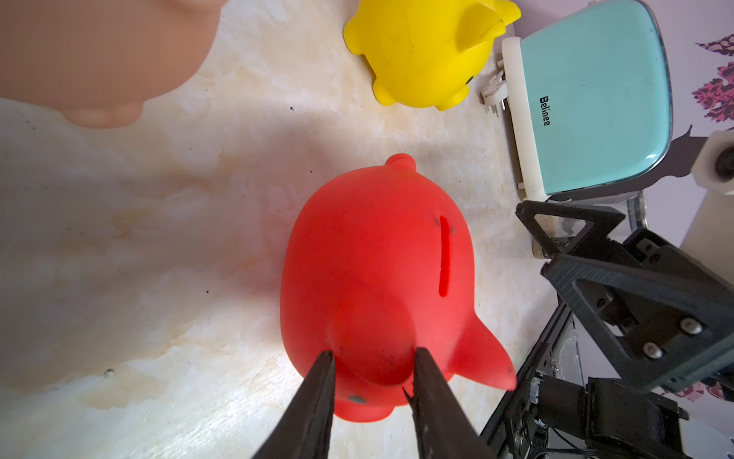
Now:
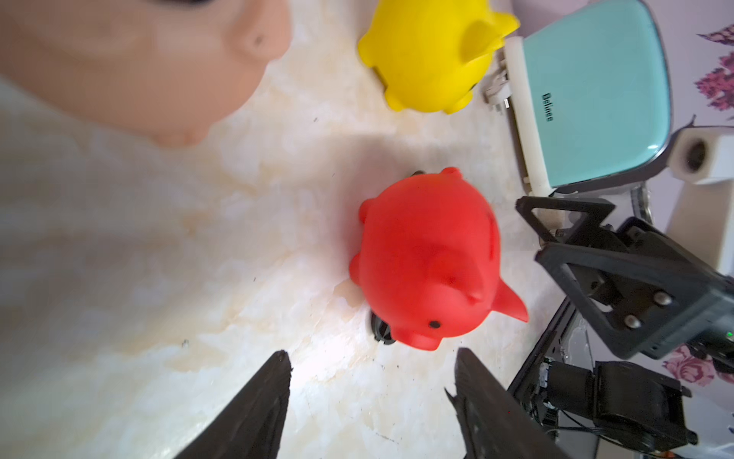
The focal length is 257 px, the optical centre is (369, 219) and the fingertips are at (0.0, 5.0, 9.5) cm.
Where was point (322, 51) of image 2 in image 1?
[301, 32]
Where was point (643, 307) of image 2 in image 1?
[666, 334]
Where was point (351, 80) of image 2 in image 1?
[335, 67]
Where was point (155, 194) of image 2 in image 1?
[77, 186]
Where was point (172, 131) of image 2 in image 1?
[86, 101]
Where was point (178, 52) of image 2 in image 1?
out of view
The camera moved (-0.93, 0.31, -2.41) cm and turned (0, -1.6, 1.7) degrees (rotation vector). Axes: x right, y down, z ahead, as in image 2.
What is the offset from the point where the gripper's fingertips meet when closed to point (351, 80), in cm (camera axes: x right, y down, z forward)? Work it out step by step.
In image 1: (335, 67)
Lens distortion: small
Corrected for the turn = (335, 67) rotated by (0, 1.6, -1.7) degrees = (338, 69)
Shift in x = 338 − 351 = -13 px
Pixels from centre = 338 − 369 = -31 px
Depth = (focal length × move right − pixels from centre × move ahead) / shift = (257 × (-0.93) − (-31) × (-2.41)) / (-13) = (-239.01 − 74.71) / (-13) = -313.72 / (-13) = 24.1 cm
Right of the camera ≈ -1.7 cm
Down from the camera ≈ -12.2 cm
From the fingertips = (right, down, depth) − fingertips = (-1.7, -12.2, 24.1) − (0.0, 5.0, 9.5) = (-1.7, -17.2, 14.6) cm
Between the fingers? no
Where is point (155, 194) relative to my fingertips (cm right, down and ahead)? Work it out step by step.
In image 1: (77, 186)
Lens distortion: small
Corrected for the turn = (77, 186) rotated by (0, 1.6, -1.7) degrees = (92, 195)
Shift in x = 92 − 155 = -63 px
Pixels from centre = 92 − 369 = -277 px
Depth = (focal length × move right − pixels from centre × move ahead) / shift = (257 × (-0.93) − (-277) × (-2.41)) / (-63) = (-239.01 − 667.57) / (-63) = -906.58 / (-63) = 14.4 cm
Right of the camera = (x − centre x) × depth / focal length = (155 − 369) × 14.4 / 257 = -12.0 cm
Down from the camera = (y − centre y) × depth / focal length = (194 − 219) × 14.4 / 257 = -1.4 cm
From the fingertips = (right, down, depth) − fingertips = (-12.0, -1.4, 14.4) − (0.0, 5.0, 9.5) = (-12.0, -6.4, 4.9) cm
Between the fingers? no
